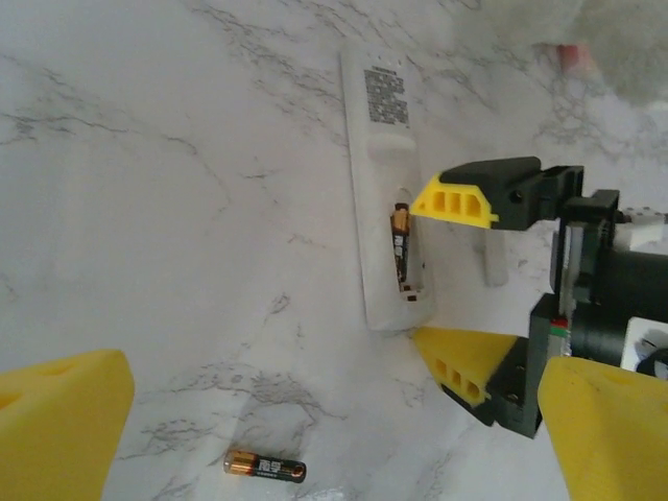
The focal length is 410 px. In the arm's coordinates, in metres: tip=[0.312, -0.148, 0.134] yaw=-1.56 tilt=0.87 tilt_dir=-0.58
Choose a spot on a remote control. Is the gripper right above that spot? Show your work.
Remote control: at (381, 157)
Where the gripper would land: (197, 344)
Gap right in the picture ≈ 0.097 m
Gap up in the picture ≈ 0.110 m
Picture right, in the arm's axes = (cos(yaw), sin(yaw)) = (cos(-1.56), sin(-1.56)) = (0.011, -1.000)
Picture up, in the arm's axes = (-sin(yaw), cos(yaw)) = (1.000, 0.011)
Move = gap right × picture right + gap up × picture up = 0.097 × (0.011, -1.000) + 0.110 × (1.000, 0.011) = (0.111, -0.096) m
Target = tip + move = (0.312, -0.148) + (0.111, -0.096) = (0.423, -0.244) m
Distance to move = √(0.111² + (-0.096)²) = 0.147 m
Lined up (within 0.02 m)? 0.147 ≥ 0.02, so no
